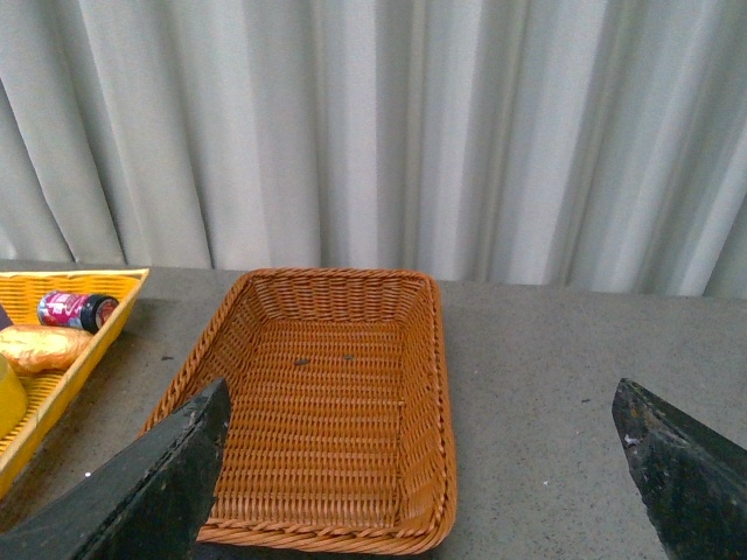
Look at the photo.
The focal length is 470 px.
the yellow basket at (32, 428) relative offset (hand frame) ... left: 29.6 centimeters, then down: 22.9 centimeters, then forward: 19.8 centimeters
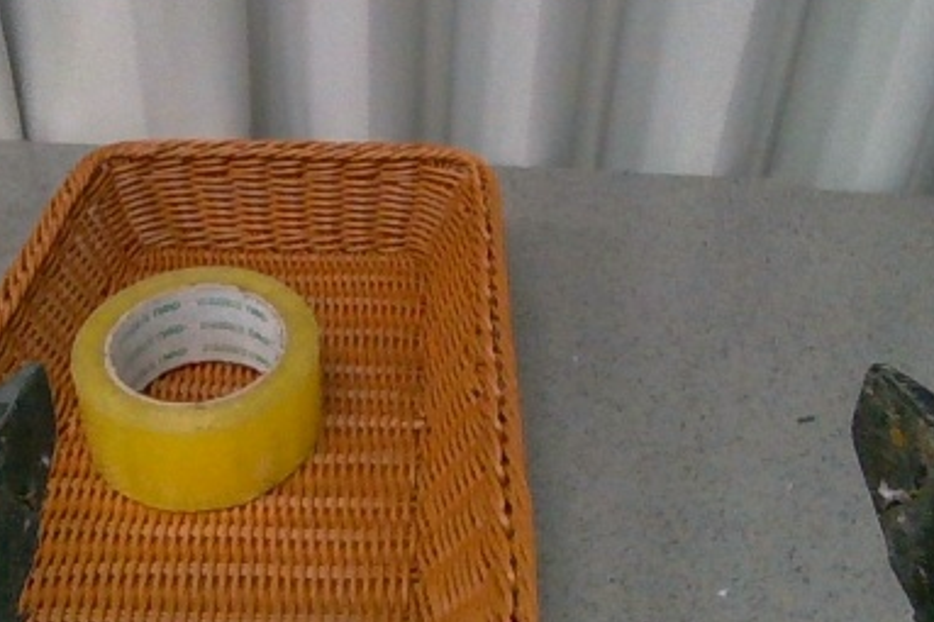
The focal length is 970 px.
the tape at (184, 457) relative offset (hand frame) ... left: 7.9 centimeters, then down: 23.4 centimeters, then forward: 21.1 centimeters
